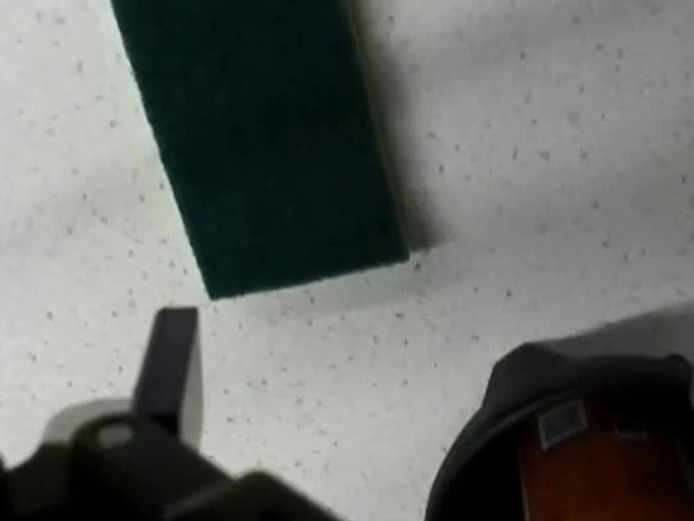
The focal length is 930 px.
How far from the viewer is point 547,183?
0.31 m

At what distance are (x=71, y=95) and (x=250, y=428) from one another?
0.14 m

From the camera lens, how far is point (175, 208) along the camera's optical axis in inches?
12.46

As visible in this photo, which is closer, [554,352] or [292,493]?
[292,493]

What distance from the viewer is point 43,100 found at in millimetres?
303

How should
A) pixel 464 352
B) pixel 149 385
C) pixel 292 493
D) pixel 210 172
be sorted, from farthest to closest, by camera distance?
pixel 464 352, pixel 210 172, pixel 149 385, pixel 292 493

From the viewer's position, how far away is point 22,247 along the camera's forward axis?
0.33 m

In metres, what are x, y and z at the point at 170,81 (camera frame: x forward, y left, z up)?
(0.290, 0.056, 0.057)

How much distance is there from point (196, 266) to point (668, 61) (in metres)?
0.17

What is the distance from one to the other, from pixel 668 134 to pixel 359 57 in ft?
0.33

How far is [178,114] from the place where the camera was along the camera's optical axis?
0.29 metres

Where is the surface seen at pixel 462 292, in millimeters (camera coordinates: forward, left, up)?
(325, -39, -11)

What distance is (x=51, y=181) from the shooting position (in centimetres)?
31.5

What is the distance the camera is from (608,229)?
0.31m

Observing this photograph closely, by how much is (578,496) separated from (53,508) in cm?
19.6

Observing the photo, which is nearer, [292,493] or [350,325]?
[292,493]

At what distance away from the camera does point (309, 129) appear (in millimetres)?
295

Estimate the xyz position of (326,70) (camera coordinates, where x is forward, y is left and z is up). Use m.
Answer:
(0.289, 0.007, 0.059)

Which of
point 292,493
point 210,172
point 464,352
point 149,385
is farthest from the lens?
point 464,352

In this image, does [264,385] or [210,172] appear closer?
[210,172]

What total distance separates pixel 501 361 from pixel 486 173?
0.227 feet

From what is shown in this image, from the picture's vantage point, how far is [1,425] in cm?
35.6

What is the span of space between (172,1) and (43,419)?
0.17 meters
